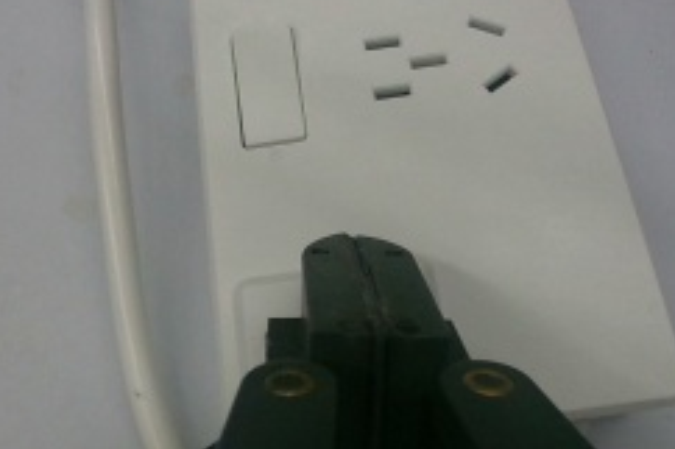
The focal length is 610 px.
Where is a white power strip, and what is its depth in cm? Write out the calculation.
Position in the image: (403, 121)
Opposite edges: (207, 181), (616, 148)
Size in the image = sqrt((616 - 207)^2 + (181 - 148)^2) = 410 px
Physical size ≈ 8.4 cm
Depth = focal length * physical size / size in the image = 610 * 8.4 / 410 = 12.5 cm
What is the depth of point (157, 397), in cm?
13.3
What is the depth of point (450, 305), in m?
0.116
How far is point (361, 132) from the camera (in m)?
0.127
